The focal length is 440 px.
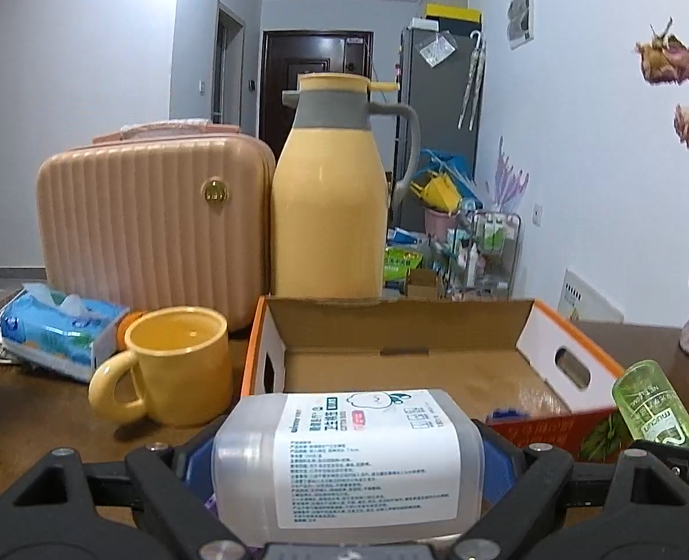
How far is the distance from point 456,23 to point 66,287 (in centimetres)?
312.2

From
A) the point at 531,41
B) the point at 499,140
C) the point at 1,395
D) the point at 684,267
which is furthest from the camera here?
the point at 499,140

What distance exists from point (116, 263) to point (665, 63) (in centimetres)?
66.2

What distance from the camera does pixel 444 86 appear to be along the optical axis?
278.5 cm

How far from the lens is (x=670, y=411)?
0.524 ft

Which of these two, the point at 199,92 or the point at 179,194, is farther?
the point at 199,92

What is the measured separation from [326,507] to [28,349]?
0.449 m

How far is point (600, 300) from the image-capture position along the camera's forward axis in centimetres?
123.0

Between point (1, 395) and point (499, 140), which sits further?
point (499, 140)

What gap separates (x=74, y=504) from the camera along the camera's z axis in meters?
0.065

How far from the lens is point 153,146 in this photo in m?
0.444

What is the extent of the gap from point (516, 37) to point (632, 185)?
1372 millimetres

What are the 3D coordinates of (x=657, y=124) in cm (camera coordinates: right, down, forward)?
(85.9, -45.6, 92.7)

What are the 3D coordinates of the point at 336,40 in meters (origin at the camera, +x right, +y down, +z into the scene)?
(-0.095, -2.584, 4.200)

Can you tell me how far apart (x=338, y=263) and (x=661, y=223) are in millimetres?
973

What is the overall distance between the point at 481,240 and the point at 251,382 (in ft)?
6.040

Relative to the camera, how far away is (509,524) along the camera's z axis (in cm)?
6.3

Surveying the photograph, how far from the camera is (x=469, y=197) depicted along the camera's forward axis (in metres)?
2.413

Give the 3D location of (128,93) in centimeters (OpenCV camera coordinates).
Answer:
(-139.1, -123.5, 239.4)

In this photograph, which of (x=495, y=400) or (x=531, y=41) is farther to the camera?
(x=531, y=41)

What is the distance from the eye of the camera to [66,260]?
1.576 feet

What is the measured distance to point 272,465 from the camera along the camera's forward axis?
101mm

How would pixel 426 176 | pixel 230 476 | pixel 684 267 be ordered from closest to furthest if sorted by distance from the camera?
1. pixel 230 476
2. pixel 684 267
3. pixel 426 176
